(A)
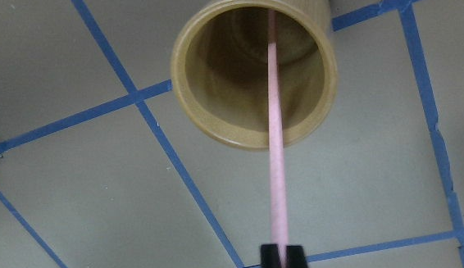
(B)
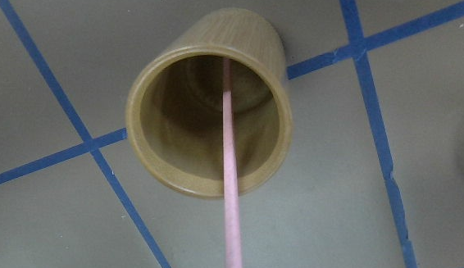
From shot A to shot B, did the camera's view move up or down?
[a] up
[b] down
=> [a]
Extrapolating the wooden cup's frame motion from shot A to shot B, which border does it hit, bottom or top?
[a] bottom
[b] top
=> [a]
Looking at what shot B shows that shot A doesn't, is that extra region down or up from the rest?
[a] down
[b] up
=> [b]
